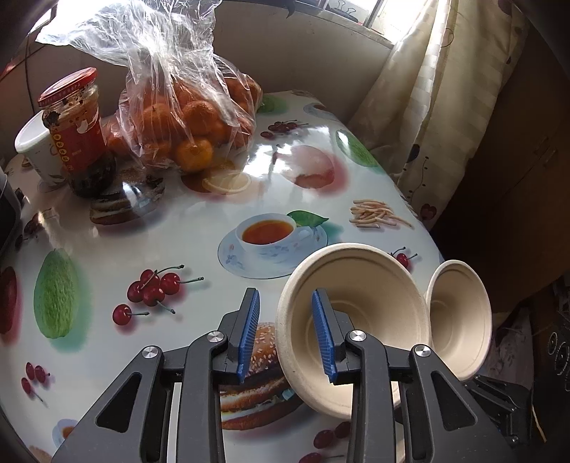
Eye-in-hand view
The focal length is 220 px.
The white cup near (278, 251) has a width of six centimetres.
